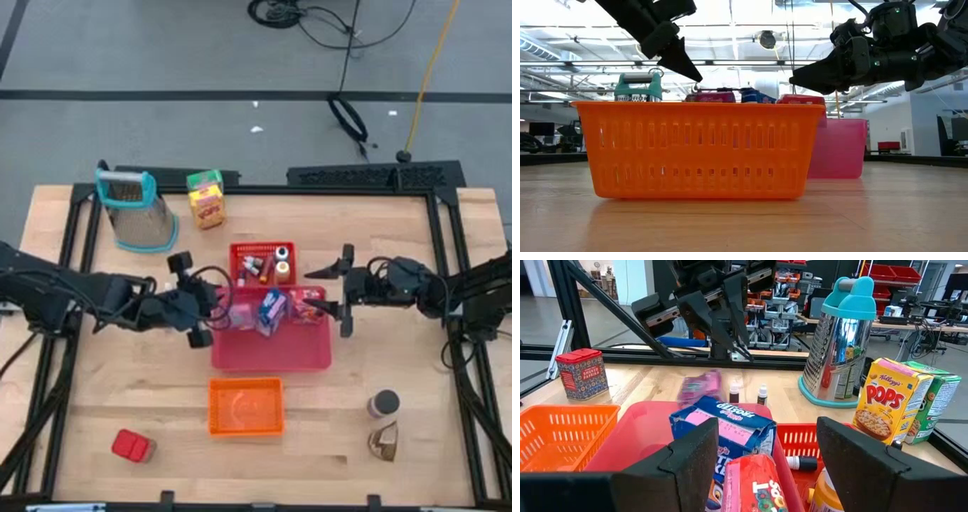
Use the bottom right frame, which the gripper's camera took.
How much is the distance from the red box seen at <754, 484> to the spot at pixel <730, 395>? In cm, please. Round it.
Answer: Roughly 33 cm.
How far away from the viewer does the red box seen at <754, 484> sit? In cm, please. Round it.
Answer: Roughly 12 cm.
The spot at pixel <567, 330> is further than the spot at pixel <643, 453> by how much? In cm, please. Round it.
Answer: Roughly 22 cm.
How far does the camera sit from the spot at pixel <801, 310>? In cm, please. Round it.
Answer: Roughly 209 cm.
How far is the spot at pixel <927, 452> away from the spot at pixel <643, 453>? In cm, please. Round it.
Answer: Roughly 43 cm.
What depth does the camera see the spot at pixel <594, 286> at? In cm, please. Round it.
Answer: Roughly 51 cm.
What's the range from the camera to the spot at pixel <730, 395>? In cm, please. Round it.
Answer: Roughly 44 cm.
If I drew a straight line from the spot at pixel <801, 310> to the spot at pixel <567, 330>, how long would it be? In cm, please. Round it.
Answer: Roughly 191 cm.
